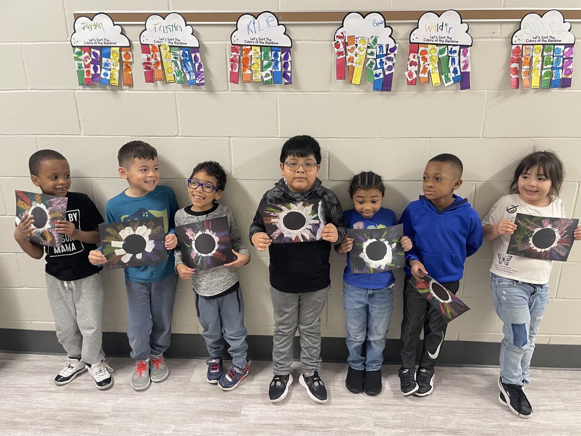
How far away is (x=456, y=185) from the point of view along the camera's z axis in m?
1.73

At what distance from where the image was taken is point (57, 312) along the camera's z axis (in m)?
1.99

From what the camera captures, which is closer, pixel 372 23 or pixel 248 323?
pixel 372 23

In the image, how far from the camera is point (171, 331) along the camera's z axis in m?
2.21

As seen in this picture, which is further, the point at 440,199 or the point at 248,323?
the point at 248,323

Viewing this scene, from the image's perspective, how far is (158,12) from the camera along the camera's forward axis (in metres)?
1.70

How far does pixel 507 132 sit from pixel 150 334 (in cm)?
214

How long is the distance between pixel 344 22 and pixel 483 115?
786mm

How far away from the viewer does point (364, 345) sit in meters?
2.01

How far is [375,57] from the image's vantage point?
1.70m

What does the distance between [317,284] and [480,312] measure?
0.99 m

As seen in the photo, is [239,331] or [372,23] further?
[239,331]

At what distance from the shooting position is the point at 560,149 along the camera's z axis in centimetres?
179

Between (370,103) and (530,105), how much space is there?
0.75 m

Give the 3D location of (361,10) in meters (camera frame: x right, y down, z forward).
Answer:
(0.32, -0.93, 1.66)

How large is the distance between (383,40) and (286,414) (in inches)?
72.2

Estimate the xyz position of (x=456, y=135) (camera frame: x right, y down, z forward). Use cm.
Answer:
(81, -40, 180)

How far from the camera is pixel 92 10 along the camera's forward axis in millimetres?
1716

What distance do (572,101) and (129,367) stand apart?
8.82ft

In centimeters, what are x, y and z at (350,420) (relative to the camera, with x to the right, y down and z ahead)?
(29, 98, 178)

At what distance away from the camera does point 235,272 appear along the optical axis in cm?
198
